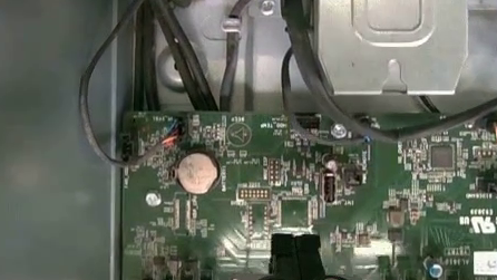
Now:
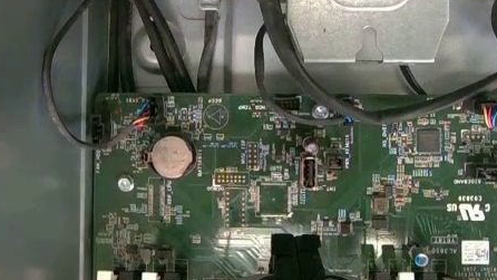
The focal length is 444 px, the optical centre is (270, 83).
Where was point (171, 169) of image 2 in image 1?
[196, 184]
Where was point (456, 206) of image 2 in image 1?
[468, 219]
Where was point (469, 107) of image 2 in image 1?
[481, 125]
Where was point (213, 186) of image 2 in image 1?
[236, 201]
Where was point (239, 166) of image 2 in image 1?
[261, 182]
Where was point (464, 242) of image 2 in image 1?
[476, 253]
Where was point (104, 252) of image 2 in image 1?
[132, 264]
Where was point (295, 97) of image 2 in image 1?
[315, 116]
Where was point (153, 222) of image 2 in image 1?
[179, 235]
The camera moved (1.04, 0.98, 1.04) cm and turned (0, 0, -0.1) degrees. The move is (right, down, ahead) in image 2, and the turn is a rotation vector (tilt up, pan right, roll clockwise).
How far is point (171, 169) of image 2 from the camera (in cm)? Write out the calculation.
Match in image 1: (196, 184)
Lens distortion: small
Without the rotation = (196, 184) rotated by (0, 0, 0.1) degrees = (196, 184)
Shift in x = 196 - 171 = 25 px
Pixels from centre = 196 - 270 = -74 px
Depth = (focal length * move right - pixels from centre * move ahead) / shift = (444 * 1.04 - (-74) * 1.04) / 25 = (461.76 - (-76.96)) / 25 = 538.72 / 25 = 21.5 cm
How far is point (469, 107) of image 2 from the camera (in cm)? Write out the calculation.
Match in image 1: (481, 125)
Lens distortion: small
Without the rotation = (481, 125) rotated by (0, 0, 0.1) degrees = (481, 125)
Shift in y = 125 - 107 = 18 px
Pixels from centre = 125 - 83 = 42 px
Depth = (focal length * move down - pixels from centre * move ahead) / shift = (444 * 0.98 - 42 * 1.04) / 18 = (435.12 - 43.68) / 18 = 391.44 / 18 = 21.7 cm
